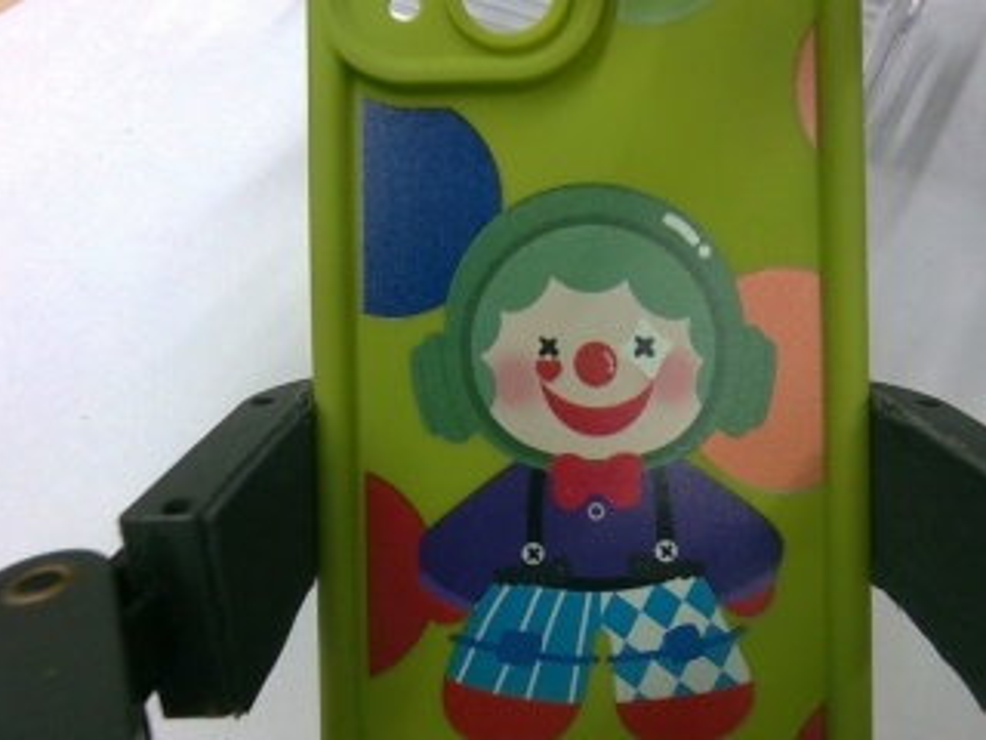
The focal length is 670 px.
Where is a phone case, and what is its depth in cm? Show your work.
Pixel: (590, 377)
Edges: (315, 370), (864, 370)
Apparent span = 864 - 315 = 549 px
Actual span: about 6.8 cm
Depth = focal length * actual span / apparent span = 670 * 6.8 / 549 = 8.3 cm
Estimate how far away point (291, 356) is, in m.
0.203
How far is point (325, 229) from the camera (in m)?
0.082
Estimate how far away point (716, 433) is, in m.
0.083
